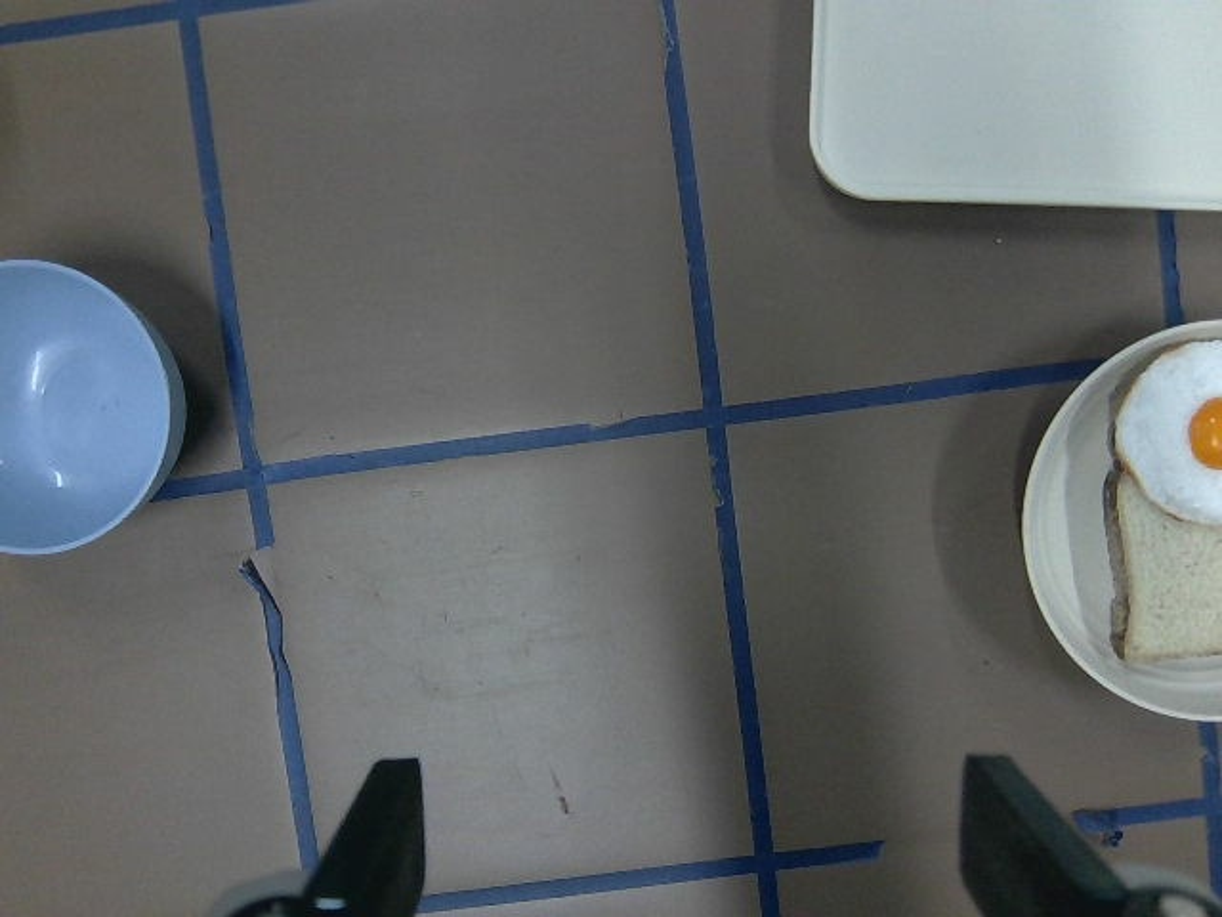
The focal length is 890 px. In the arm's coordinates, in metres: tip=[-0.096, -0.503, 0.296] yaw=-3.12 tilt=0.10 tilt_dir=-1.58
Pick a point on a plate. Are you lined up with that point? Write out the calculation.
Plate: pixel (1062, 505)
Where the gripper would land: (643, 565)
Offset right in the picture ≈ 0.213 m
Offset up in the picture ≈ 0.028 m
Picture right, in the arm's axes = (cos(yaw), sin(yaw)) = (cos(-3.12), sin(-3.12)) = (-1.000, -0.022)
Picture up, in the arm's axes = (-sin(yaw), cos(yaw)) = (0.022, -1.000)
Move = offset right × picture right + offset up × picture up = 0.213 × (-1.000, -0.022) + 0.028 × (0.022, -1.000) = (-0.212, -0.033) m
Goal = tip + move = (-0.096, -0.503) + (-0.212, -0.033) = (-0.308, -0.536) m
Length of the move = √((-0.212)² + (-0.033)²) = 0.215 m
Lined up (within 0.02 m)? 0.215 ≥ 0.02, so no
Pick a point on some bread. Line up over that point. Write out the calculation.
Bread: pixel (1165, 554)
Where the gripper would land: (643, 565)
Offset right in the picture ≈ 0.258 m
Offset up in the picture ≈ 0.003 m
Picture right, in the arm's axes = (cos(yaw), sin(yaw)) = (cos(-3.12), sin(-3.12)) = (-1.000, -0.022)
Picture up, in the arm's axes = (-sin(yaw), cos(yaw)) = (0.022, -1.000)
Move = offset right × picture right + offset up × picture up = 0.258 × (-1.000, -0.022) + 0.003 × (0.022, -1.000) = (-0.258, -0.009) m
Goal = tip + move = (-0.096, -0.503) + (-0.258, -0.009) = (-0.354, -0.512) m
Length of the move = √((-0.258)² + (-0.009)²) = 0.258 m
Lined up already (within 0.02 m)? 0.258 ≥ 0.02, so no
